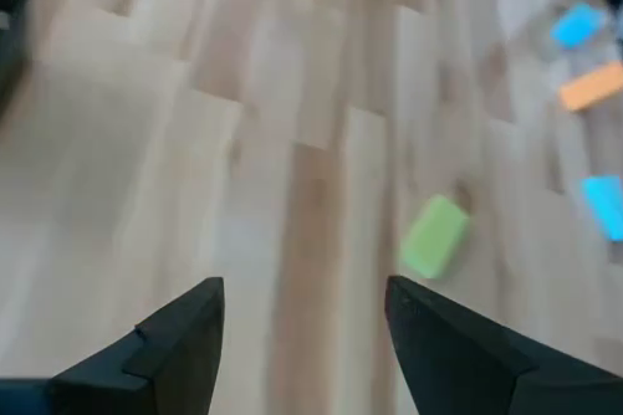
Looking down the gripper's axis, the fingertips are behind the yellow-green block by 0.190 meters.
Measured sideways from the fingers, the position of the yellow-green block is 0.113 meters to the right.
